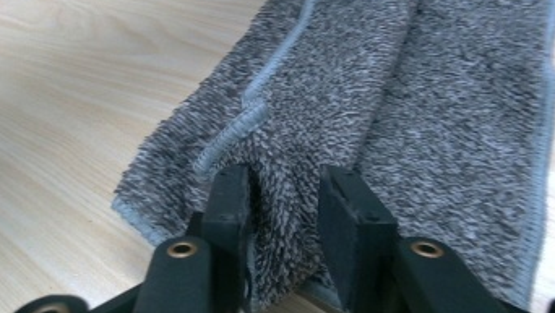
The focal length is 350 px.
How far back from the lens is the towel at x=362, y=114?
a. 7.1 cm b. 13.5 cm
b
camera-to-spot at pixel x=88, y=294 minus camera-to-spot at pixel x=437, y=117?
-2.3 cm.
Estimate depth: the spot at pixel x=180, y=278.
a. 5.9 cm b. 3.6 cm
a
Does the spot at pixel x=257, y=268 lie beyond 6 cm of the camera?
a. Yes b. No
a
